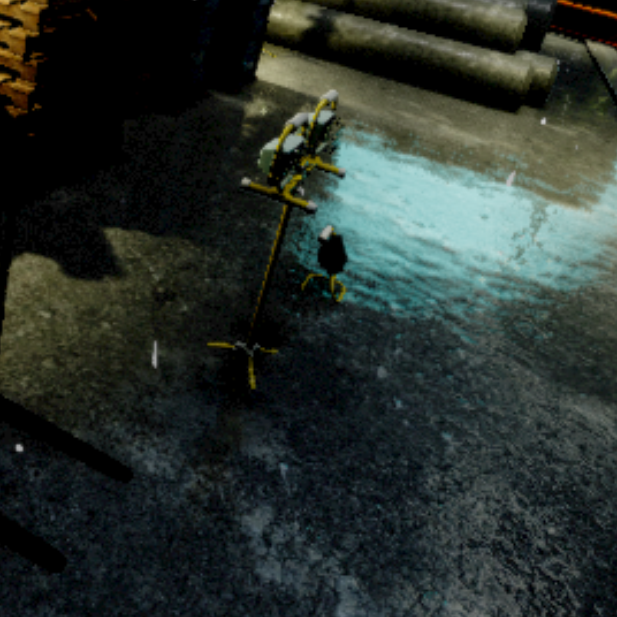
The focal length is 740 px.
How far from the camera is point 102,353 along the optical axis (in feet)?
15.5

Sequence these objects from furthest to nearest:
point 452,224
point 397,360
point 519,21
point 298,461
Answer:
1. point 519,21
2. point 452,224
3. point 397,360
4. point 298,461

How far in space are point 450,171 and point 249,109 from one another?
284 cm

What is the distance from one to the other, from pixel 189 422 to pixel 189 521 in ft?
2.32

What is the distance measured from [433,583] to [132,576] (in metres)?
1.49

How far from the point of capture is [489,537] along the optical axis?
14.8ft

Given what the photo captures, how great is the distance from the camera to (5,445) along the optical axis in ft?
12.7

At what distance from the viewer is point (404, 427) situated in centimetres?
509

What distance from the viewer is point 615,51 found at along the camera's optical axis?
26.7 m

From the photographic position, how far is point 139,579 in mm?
3528

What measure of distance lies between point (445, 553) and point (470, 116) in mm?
10319

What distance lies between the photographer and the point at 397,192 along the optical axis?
29.1ft

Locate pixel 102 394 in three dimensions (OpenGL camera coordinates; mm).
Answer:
(-1242, -505, -4424)

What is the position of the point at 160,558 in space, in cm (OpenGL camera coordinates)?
(-72, -113, -365)

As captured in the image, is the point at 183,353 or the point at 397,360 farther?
the point at 397,360

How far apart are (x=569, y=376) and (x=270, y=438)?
2.76 meters

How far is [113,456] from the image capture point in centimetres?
406

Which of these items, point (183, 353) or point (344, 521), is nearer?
point (344, 521)

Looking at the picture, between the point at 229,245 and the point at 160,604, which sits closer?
the point at 160,604

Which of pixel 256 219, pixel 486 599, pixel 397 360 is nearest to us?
pixel 486 599

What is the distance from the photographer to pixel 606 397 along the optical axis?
6.17m

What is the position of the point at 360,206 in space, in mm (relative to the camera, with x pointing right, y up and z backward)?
(523, 1140, -8176)

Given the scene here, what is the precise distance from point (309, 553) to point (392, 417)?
1.36m
